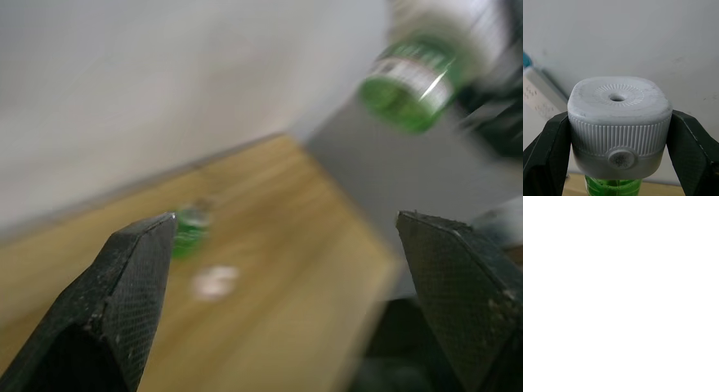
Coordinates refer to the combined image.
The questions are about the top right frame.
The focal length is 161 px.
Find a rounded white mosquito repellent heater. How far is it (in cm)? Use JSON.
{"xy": [619, 123], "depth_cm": 6.9}
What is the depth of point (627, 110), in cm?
7.4
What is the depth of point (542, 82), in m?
0.27
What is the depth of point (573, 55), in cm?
24.0
